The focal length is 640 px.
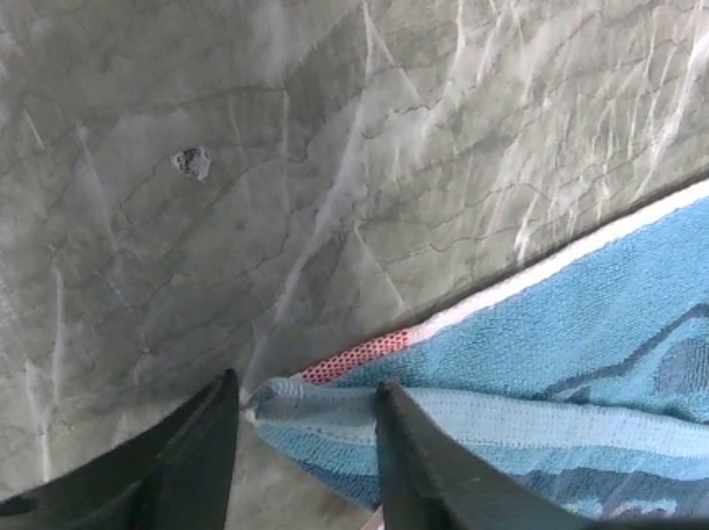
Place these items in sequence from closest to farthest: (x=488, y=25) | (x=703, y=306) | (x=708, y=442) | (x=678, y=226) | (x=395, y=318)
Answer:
(x=488, y=25) → (x=395, y=318) → (x=678, y=226) → (x=703, y=306) → (x=708, y=442)

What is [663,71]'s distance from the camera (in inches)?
6.30

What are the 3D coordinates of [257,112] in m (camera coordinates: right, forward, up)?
(-0.019, 0.124, 0.029)

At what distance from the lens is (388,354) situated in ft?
0.535

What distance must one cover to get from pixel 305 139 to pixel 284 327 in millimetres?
45

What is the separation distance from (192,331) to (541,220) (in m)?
0.092

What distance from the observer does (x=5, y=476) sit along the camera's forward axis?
0.138 m

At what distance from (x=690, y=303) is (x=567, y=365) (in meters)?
0.048

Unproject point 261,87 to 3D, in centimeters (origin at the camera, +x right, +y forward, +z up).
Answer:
(-1.8, 12.2, 3.3)

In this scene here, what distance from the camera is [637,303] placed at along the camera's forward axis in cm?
19.6

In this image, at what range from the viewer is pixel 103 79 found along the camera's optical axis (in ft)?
0.363

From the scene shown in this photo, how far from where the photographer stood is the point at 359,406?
16.2 centimetres

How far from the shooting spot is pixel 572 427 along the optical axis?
201 mm

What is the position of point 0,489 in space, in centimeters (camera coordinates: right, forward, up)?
(-8.1, 13.9, -5.1)

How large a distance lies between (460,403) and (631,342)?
0.064 meters

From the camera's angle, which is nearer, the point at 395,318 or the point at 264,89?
the point at 264,89

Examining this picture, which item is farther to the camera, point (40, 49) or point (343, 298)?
point (343, 298)

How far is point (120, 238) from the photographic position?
0.408 ft

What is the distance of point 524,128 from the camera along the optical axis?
0.151 meters

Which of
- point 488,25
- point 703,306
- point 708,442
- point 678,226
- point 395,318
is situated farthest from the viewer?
point 708,442

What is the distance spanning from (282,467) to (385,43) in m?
0.111

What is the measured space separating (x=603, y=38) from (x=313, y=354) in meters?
0.098
